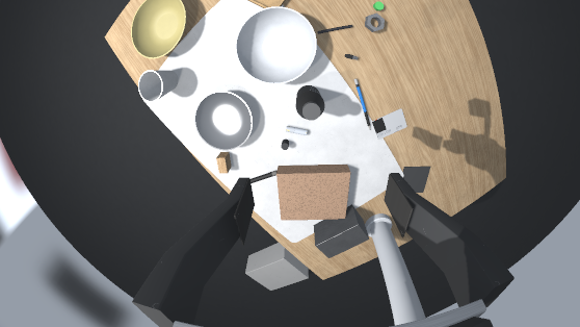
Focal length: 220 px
<question>What is the depth value of the pen at (362,102)?
(1) 953 mm
(2) 479 mm
(3) 241 mm</question>
<answer>(2) 479 mm</answer>
<question>Can you tell how far the bottle at (310,107) is from the camera?
(1) 354 mm
(2) 180 mm</question>
<answer>(1) 354 mm</answer>
<question>Please report the distance between the lens and pixel (392,40).
(1) 206 mm
(2) 828 mm
(3) 413 mm</question>
<answer>(3) 413 mm</answer>
